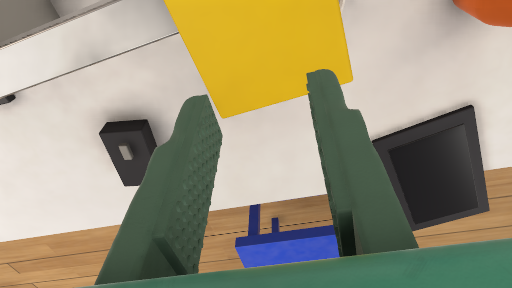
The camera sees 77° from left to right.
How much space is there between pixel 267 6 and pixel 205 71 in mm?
54

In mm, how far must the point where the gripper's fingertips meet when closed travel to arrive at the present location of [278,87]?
64

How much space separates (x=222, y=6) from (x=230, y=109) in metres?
0.065

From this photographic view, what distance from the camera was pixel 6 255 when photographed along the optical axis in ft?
6.482

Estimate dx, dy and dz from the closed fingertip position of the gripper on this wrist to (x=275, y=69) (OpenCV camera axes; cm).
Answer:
(0.9, -2.3, 5.4)

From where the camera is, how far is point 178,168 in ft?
0.316

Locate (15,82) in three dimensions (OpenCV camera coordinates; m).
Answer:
(-0.163, -0.042, 0.221)

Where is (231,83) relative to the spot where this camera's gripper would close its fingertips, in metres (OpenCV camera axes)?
(-0.018, -0.016, 0.061)

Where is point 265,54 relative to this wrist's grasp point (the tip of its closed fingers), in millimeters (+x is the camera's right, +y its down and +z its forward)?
(3, -30, 48)

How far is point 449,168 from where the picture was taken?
0.471 m

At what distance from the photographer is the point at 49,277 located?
2.116 m

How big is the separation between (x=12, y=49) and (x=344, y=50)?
0.679 ft

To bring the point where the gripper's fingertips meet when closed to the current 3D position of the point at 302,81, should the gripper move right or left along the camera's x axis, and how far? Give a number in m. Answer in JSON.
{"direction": "right", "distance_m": 0.026}

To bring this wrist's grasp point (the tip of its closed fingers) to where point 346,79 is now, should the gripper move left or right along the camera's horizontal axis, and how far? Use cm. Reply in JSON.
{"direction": "right", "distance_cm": 5.3}

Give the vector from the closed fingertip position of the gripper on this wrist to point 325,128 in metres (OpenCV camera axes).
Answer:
(0.017, 0.018, -0.050)

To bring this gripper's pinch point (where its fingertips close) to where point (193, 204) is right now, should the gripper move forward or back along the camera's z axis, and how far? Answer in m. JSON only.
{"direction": "back", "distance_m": 0.047}

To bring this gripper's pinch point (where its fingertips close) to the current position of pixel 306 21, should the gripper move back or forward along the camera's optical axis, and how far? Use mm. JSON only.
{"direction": "forward", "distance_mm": 36}

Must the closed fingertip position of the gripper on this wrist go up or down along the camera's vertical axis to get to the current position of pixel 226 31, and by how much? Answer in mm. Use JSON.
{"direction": "up", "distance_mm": 42}

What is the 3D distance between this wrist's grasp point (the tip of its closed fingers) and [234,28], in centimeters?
6.0

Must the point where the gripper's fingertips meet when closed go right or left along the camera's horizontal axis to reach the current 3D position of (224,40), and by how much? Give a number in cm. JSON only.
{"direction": "left", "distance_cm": 2.1}
